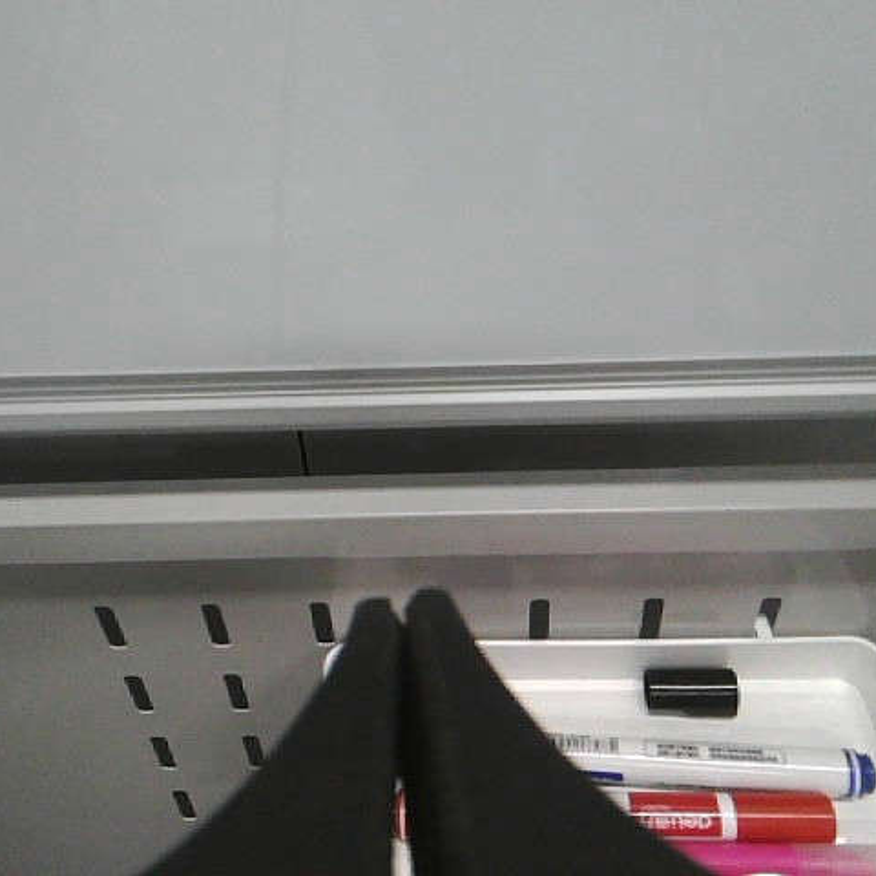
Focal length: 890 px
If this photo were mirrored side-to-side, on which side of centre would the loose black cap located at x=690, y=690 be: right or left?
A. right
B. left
B. left
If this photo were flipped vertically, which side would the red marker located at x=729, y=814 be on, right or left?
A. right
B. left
A. right
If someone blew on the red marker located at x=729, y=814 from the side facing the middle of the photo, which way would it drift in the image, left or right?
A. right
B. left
A. right
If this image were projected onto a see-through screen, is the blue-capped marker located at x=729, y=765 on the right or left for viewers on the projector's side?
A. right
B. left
A. right
